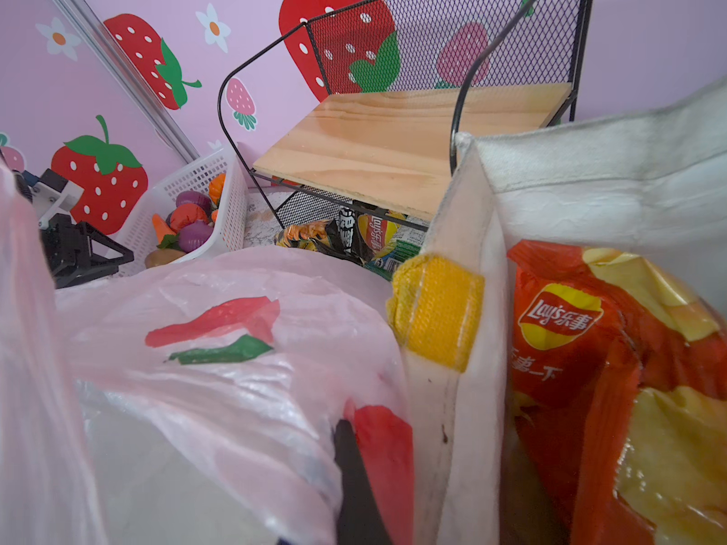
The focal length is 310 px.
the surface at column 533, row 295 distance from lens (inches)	6.0
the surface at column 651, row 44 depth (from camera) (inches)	12.6
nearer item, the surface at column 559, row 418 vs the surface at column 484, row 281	surface at column 484, row 281
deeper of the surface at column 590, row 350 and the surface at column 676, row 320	surface at column 590, row 350
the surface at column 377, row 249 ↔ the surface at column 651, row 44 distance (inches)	12.7
